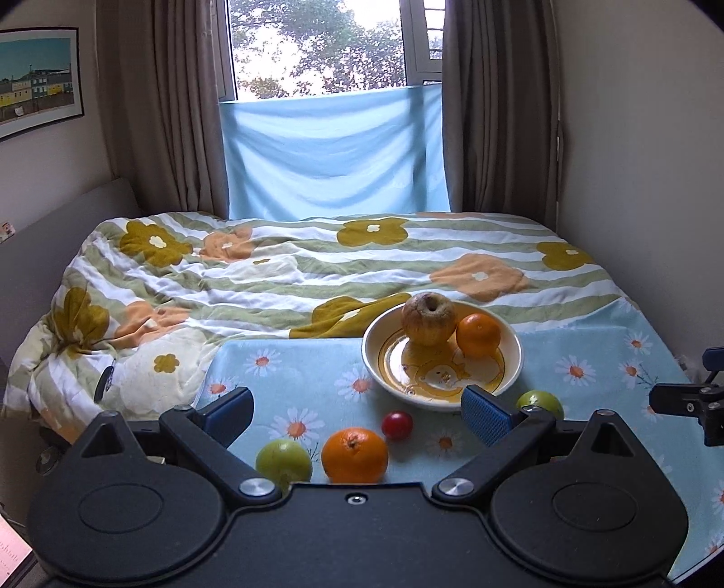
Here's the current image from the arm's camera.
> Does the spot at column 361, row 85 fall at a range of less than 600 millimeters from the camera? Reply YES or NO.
NO.
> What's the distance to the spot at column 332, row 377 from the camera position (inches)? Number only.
16.5
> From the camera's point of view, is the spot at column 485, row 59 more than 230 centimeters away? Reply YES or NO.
NO.
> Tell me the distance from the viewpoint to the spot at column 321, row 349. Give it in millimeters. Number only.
464
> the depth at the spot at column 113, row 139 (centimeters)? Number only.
122.5
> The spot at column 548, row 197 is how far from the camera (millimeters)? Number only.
1346
